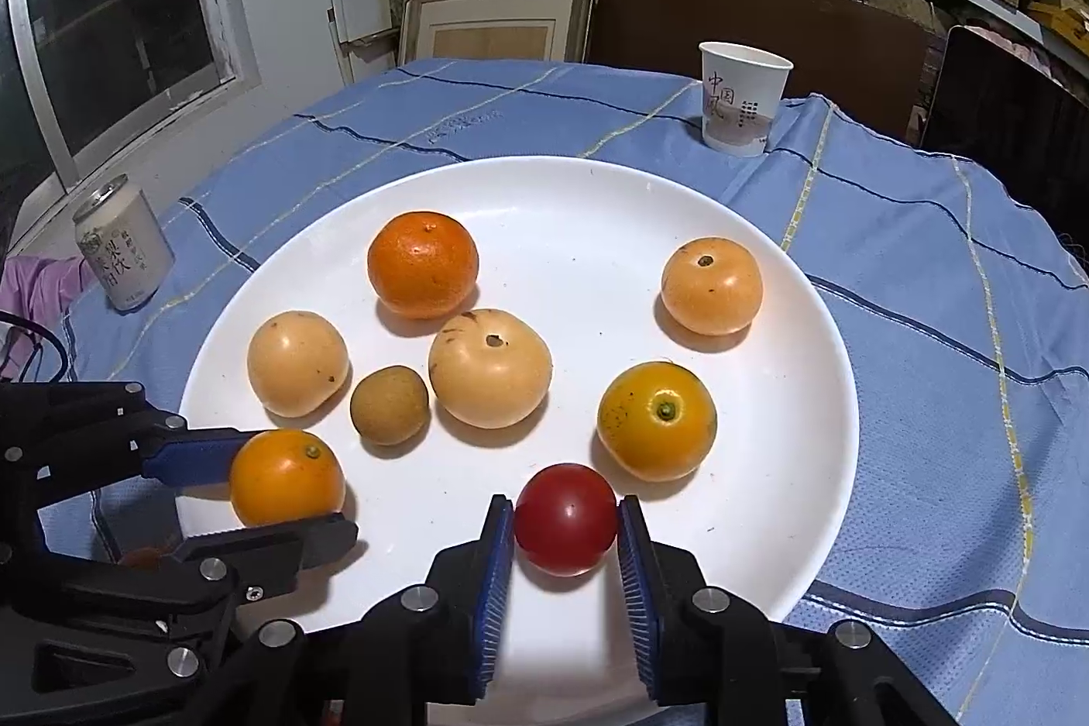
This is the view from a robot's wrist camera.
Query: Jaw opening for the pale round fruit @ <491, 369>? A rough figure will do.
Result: 0.04 m
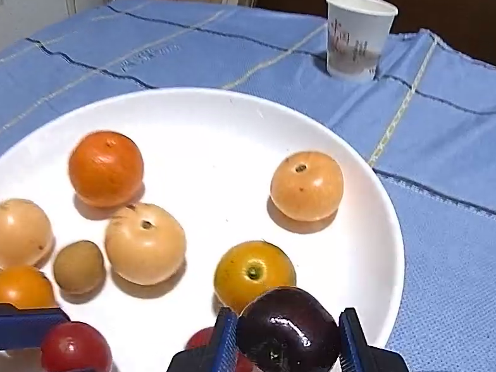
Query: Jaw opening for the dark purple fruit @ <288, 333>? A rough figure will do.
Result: 0.03 m
